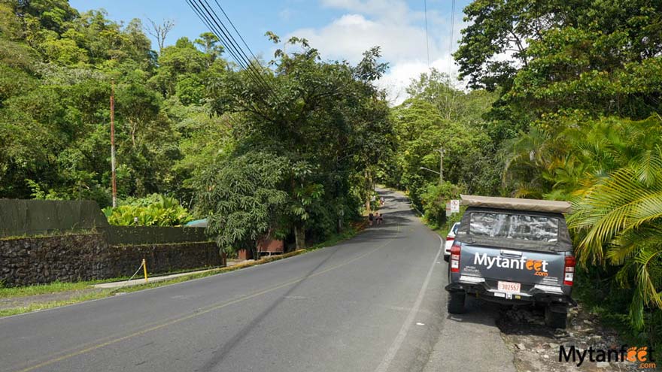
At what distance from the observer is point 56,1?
6291 cm

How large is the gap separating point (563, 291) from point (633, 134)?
14.0ft

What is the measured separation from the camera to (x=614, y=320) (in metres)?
8.12

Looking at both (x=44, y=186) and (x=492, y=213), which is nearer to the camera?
(x=492, y=213)

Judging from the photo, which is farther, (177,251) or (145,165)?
(145,165)

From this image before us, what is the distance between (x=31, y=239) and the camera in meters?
13.7

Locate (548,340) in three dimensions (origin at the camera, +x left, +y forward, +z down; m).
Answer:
(-3.54, 7.25, 2.53)

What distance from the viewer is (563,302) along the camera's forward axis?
6.81m

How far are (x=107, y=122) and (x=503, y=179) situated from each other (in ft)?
88.0

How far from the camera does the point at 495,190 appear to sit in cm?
2823

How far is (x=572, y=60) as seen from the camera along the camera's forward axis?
55.3ft

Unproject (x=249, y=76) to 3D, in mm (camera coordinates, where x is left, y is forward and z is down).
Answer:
(4432, 24141, -5964)

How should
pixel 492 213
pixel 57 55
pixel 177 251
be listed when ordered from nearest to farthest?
pixel 492 213
pixel 177 251
pixel 57 55

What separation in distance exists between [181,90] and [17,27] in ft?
58.3

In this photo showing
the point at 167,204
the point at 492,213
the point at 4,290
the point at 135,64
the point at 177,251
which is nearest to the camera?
the point at 492,213

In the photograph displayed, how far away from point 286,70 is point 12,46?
55.8 feet

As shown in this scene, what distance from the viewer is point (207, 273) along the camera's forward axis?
16141 millimetres

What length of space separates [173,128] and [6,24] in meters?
20.4

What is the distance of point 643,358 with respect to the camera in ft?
21.0

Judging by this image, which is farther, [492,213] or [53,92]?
[53,92]

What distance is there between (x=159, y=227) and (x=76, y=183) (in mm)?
9955

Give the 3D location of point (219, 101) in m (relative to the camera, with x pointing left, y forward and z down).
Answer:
(6.19, 24.64, -4.67)

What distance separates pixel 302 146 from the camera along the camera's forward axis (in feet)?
95.6
